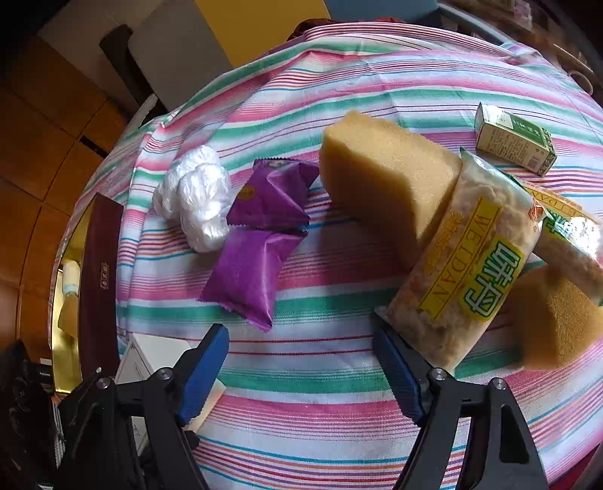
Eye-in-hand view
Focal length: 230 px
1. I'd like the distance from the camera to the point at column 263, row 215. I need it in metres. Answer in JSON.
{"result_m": 0.137}
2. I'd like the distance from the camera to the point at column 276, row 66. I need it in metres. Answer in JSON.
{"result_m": 0.203}
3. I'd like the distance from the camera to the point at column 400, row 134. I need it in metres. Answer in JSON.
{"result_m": 0.099}
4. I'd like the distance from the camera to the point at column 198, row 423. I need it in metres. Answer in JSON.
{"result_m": 0.125}
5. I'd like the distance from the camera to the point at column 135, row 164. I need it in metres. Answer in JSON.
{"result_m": 0.246}
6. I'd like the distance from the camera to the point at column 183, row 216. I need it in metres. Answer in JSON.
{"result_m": 0.156}
